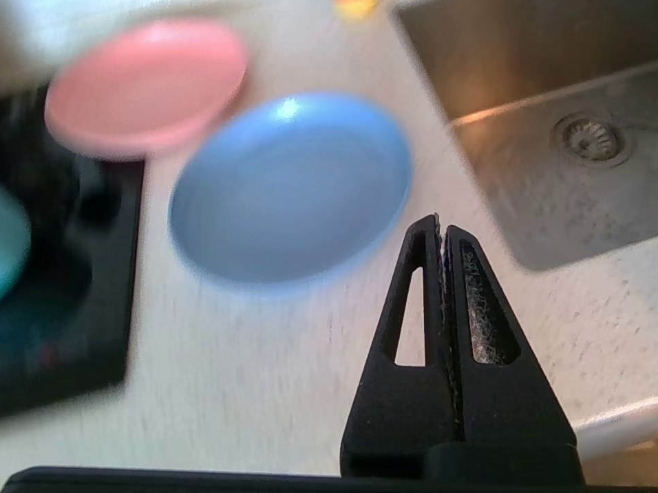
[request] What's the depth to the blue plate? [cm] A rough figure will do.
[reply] Seen from the camera, the blue plate lies at a depth of 39 cm.
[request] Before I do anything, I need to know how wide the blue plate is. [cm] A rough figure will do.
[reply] Edge to edge, the blue plate spans 20 cm.
